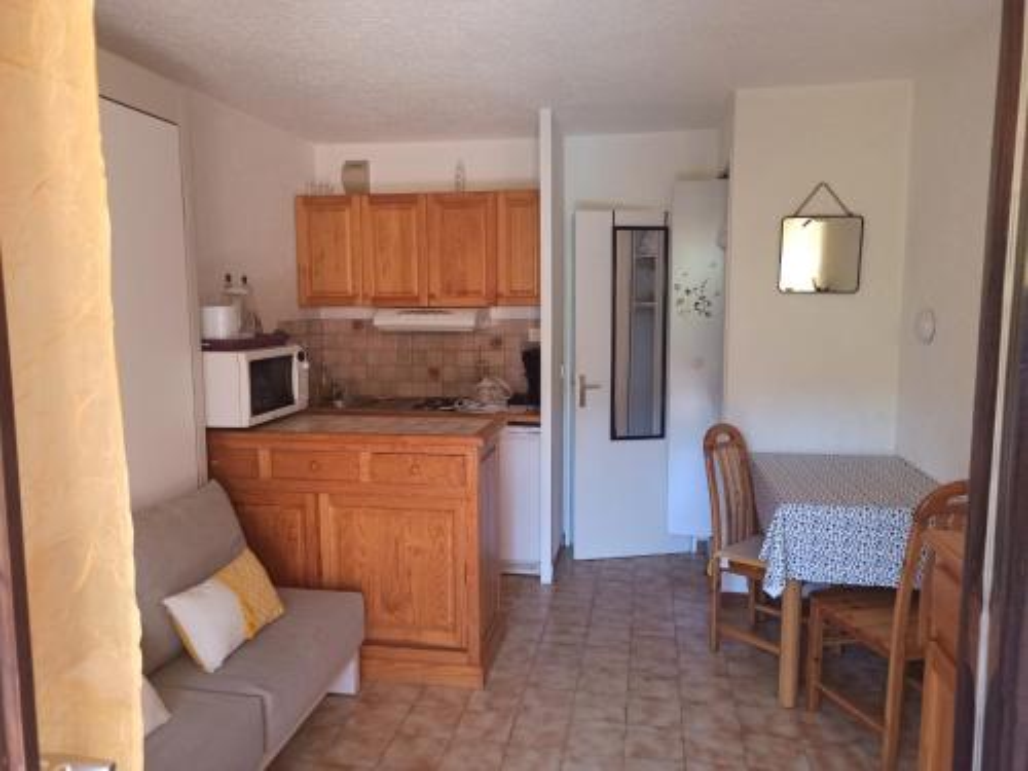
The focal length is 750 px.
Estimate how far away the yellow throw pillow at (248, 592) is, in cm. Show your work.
Edges: (232, 559), (268, 625)
Real span ~ 24.5 cm
Span in pixels = sqrt((268 - 232)**2 + (625 - 559)**2) = 75 px
Distance = focal length * real span / span in pixels = 750 * 24.5 / 75 = 245.0 cm
